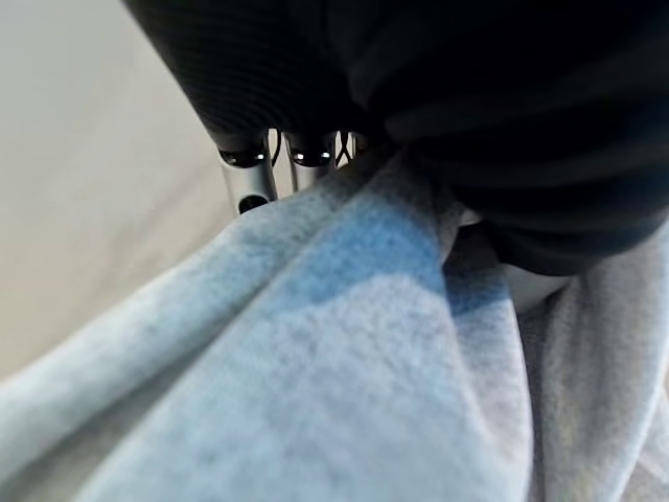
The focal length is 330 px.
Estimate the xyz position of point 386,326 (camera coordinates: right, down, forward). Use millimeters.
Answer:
(10, 13, 75)

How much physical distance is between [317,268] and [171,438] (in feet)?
0.142

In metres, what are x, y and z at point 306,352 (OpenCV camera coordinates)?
(-0.008, 0.018, 0.071)

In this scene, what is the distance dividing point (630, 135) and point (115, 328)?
4.03 inches

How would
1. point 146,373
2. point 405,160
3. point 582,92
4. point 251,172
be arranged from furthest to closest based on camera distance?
point 251,172 → point 405,160 → point 146,373 → point 582,92

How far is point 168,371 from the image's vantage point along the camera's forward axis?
0.070 m

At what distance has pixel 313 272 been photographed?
0.248ft

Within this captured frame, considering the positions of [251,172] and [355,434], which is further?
[251,172]

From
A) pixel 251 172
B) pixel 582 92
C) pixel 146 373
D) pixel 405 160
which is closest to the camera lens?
pixel 582 92

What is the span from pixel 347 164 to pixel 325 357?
0.058 m

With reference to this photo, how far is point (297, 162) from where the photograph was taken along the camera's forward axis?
12.0 cm

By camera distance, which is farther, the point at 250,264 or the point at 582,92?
the point at 250,264

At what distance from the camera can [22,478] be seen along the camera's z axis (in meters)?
0.062

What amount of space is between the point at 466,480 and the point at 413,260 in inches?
1.88

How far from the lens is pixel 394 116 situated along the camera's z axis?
66 mm

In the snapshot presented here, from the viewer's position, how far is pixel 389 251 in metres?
0.081

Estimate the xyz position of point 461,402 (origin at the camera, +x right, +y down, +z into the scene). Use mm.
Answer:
(27, 29, 73)

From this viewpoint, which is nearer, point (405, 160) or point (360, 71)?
point (360, 71)

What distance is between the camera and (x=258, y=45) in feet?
0.211

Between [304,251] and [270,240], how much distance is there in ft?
0.038

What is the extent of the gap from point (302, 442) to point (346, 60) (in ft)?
0.241

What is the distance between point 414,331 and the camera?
0.249 feet

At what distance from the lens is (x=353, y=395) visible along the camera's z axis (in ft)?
0.223
